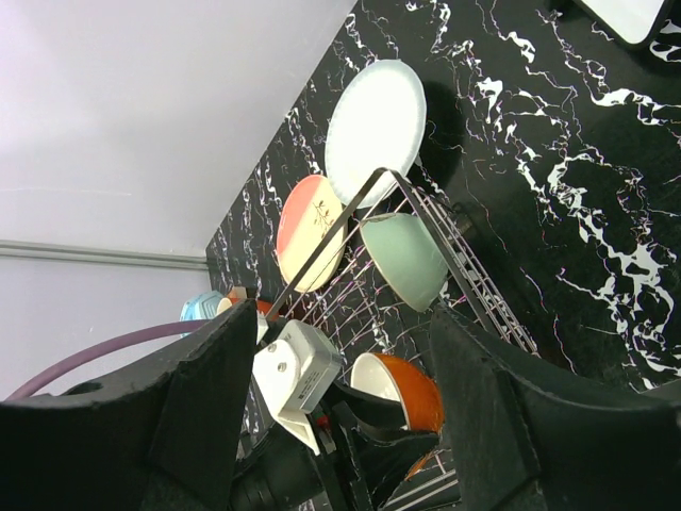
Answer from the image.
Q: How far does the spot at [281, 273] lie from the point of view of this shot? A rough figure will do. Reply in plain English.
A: Close to 83 cm.
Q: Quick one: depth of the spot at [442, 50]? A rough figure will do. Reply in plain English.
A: It's 55 cm away.
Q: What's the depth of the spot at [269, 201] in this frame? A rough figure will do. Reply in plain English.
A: 90 cm from the camera.
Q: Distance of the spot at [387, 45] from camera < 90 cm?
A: Yes.
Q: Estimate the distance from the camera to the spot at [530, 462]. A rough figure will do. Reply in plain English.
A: Approximately 7 cm.
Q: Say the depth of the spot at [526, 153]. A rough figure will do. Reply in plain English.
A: Somewhere near 44 cm.
